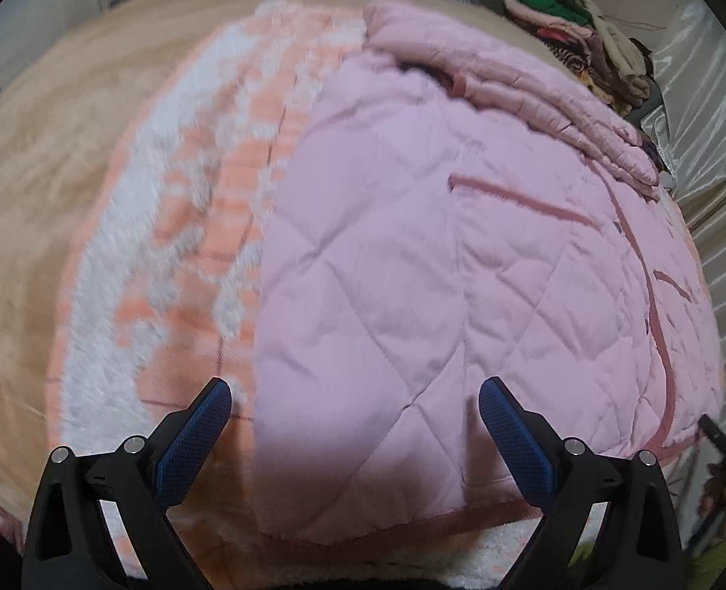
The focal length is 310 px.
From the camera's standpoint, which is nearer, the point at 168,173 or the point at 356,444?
the point at 356,444

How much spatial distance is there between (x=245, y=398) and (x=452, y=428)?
0.282ft

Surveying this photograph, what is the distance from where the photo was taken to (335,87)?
0.184 m

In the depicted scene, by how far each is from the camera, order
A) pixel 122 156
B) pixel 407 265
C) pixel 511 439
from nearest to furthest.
pixel 511 439
pixel 407 265
pixel 122 156

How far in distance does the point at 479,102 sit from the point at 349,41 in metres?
0.216

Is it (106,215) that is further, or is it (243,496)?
(106,215)

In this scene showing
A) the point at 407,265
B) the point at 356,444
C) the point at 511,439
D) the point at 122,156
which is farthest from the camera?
the point at 122,156

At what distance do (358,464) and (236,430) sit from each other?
52 mm

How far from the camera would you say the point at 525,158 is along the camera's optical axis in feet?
0.642

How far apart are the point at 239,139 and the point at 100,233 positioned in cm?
10.6

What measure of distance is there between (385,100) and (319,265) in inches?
5.29

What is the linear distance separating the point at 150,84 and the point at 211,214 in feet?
0.820

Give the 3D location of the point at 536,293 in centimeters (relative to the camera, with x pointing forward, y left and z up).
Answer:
(13.9, -8.9, 0.1)

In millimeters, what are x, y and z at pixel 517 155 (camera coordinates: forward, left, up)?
(194, -118, 107)

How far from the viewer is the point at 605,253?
6.32 inches

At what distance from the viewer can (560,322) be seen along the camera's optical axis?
0.439 ft

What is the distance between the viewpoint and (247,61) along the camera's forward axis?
0.236m

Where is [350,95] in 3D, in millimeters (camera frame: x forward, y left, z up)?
(174, 7, 134)

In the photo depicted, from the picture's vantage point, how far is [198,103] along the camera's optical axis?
0.176 meters

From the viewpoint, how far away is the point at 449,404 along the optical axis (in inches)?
4.40

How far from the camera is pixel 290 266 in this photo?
126mm

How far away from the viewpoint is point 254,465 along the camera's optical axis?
0.336ft

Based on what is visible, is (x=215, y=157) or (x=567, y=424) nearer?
(x=567, y=424)
